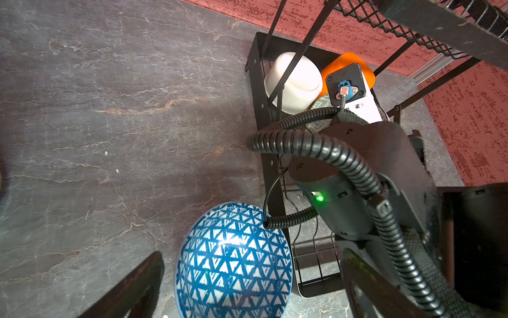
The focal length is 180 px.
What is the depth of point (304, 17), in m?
0.487
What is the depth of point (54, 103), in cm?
25.0
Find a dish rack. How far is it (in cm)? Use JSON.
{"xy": [314, 250], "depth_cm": 29.7}
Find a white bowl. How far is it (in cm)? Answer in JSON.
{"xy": [304, 83], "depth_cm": 32.2}
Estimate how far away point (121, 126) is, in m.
0.268
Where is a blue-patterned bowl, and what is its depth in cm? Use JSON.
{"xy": [233, 273], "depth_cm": 18.9}
